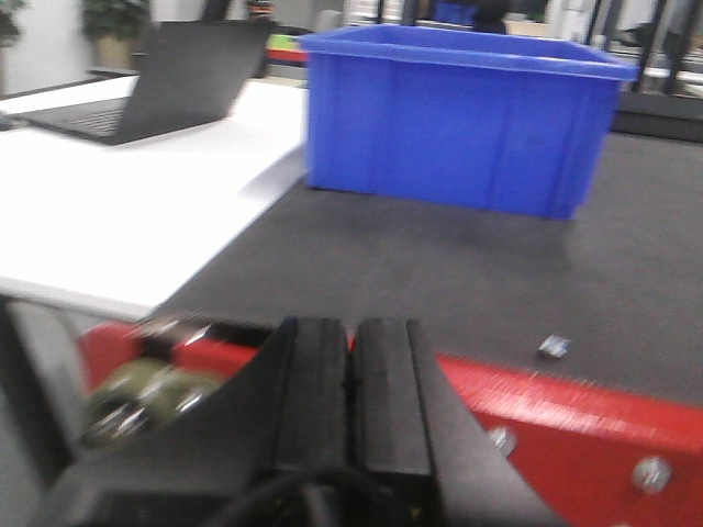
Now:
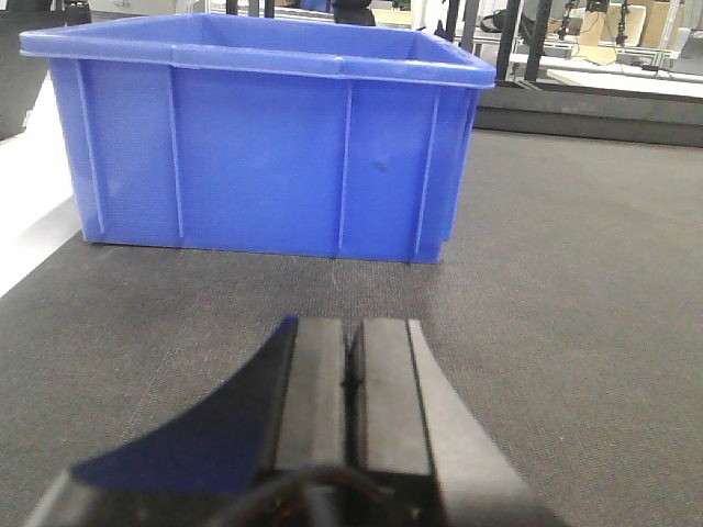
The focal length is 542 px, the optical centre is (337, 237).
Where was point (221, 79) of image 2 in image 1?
[423, 72]
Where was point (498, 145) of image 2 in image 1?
[629, 144]
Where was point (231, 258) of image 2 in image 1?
[411, 204]
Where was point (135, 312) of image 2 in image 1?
[355, 227]
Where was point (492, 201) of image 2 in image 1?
[621, 185]
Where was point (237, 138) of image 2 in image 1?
[427, 115]
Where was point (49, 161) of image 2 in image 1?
[258, 137]
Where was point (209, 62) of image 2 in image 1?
[418, 59]
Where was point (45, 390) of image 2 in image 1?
[315, 258]
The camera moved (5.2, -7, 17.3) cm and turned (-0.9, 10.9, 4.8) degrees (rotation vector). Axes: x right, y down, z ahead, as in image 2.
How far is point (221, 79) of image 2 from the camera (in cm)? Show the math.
In image 1: (423, 72)
Lens distortion: small
Without the rotation = (423, 72) rotated by (0.9, -10.9, -4.8) degrees = (305, 62)
Shift in x = 305 - 221 = 84 px
Pixels from centre = 305 - 337 = -32 px
Depth = (focal length × move right - pixels from centre × move ahead) / shift = (542 × 5.2 - (-32) × 17.3) / 84 = (2818.4 - (-553.6)) / 84 = 3372 / 84 = 40.1 cm
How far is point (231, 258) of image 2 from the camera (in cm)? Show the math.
In image 1: (411, 204)
Lens distortion: small
Without the rotation = (411, 204) rotated by (0.9, -10.9, -4.8) degrees = (304, 194)
Shift in x = 304 - 231 = 73 px
Pixels from centre = 304 - 337 = -33 px
Depth = (focal length × move right - pixels from centre × move ahead) / shift = (542 × 5.2 - (-33) × 17.3) / 73 = (2818.4 - (-570.9)) / 73 = 3389.3 / 73 = 46.4 cm
